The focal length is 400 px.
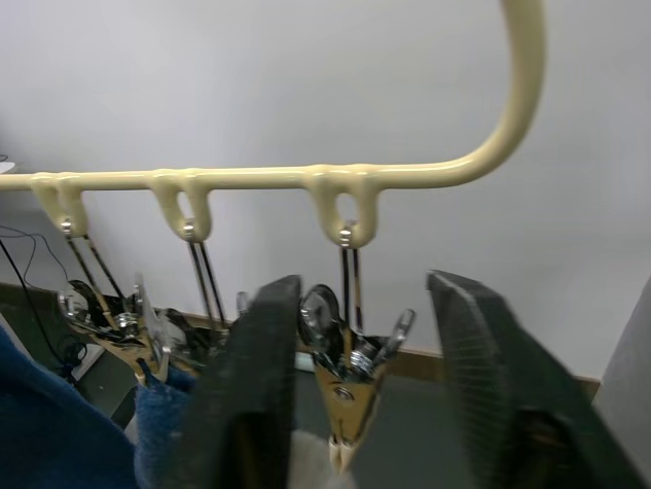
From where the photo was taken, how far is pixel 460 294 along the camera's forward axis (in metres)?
0.086

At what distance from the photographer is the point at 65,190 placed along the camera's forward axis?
17.2 centimetres

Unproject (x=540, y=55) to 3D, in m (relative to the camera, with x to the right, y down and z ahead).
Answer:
(0.051, -0.045, 0.093)

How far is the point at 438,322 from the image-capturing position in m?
0.100

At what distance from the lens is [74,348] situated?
3.562ft

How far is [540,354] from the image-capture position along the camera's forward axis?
0.230 feet

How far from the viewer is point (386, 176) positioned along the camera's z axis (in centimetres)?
13.2

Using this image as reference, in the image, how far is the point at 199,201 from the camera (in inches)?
6.26

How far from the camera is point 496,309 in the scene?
0.260 feet

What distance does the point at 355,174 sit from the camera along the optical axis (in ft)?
0.439
